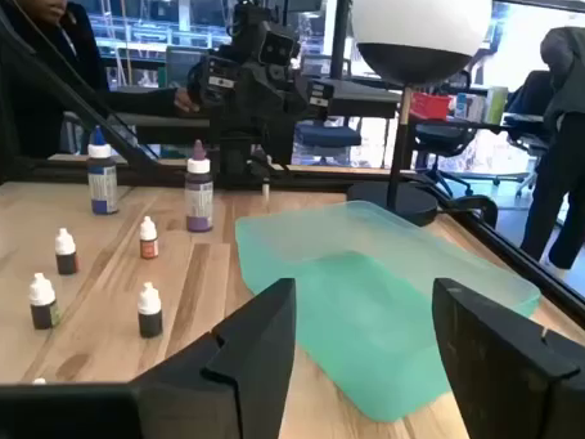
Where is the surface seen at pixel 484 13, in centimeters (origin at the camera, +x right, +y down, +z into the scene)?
(25.6, -27.4, 53.6)

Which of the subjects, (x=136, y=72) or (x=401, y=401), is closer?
(x=401, y=401)

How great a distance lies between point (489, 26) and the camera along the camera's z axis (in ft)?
1.821

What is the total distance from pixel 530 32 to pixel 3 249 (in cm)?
394.4

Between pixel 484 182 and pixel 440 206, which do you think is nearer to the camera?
pixel 440 206

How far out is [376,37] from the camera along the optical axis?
1.826 feet

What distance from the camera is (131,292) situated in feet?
1.407

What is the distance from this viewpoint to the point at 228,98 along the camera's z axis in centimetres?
55.0

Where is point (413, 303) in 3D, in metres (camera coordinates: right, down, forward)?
(0.130, 0.089, 0.436)

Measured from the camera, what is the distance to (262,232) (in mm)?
467

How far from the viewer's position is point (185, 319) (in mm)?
392

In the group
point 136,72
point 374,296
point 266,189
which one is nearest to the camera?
point 374,296

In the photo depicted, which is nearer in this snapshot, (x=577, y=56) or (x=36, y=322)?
(x=36, y=322)

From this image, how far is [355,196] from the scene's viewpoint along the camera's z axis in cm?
67.8

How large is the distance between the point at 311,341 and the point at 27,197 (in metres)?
0.524

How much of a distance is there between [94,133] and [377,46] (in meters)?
0.403

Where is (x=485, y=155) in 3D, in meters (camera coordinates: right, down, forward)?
(1.769, -0.588, 3.684)

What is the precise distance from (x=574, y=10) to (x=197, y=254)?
4.057 m

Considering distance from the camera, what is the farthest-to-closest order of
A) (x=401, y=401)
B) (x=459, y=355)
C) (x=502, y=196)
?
(x=502, y=196)
(x=401, y=401)
(x=459, y=355)

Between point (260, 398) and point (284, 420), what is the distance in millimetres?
243

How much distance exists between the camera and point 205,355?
0.068m

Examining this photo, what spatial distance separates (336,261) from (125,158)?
0.423 m

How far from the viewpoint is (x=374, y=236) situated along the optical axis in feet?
1.721
